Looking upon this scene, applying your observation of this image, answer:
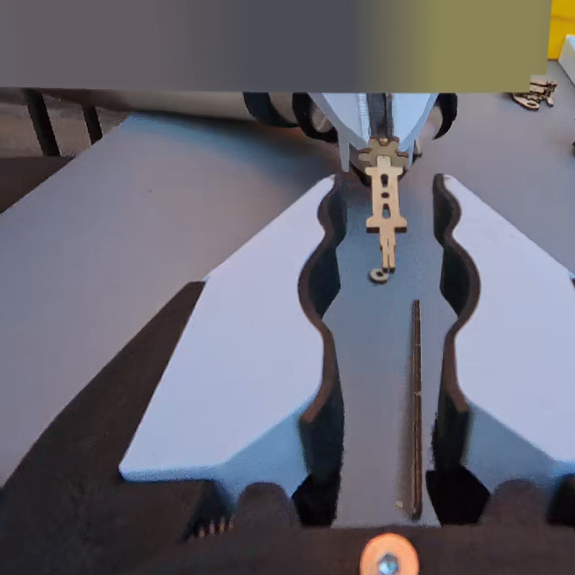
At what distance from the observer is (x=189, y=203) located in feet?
1.045

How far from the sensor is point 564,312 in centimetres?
7.9

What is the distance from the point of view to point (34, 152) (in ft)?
5.875

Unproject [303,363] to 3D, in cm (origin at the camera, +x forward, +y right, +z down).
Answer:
(8.1, 0.4, 1.1)

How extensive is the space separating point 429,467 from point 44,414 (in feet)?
0.474

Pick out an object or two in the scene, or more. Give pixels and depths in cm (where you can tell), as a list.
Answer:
- small wooden ring [380, 274]
- thin stick [415, 399]: 20.4 cm
- slotted wooden strip [385, 207]: 14.3 cm
- counter [63, 271]: 27.6 cm

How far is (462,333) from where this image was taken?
79 millimetres

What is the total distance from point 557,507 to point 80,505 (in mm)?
59

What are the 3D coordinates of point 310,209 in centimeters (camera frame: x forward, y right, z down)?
(11.7, 0.7, -1.9)

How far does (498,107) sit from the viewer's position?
42.4 centimetres

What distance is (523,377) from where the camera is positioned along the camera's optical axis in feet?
0.233

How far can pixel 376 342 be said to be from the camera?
0.758ft

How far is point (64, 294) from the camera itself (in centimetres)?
26.6
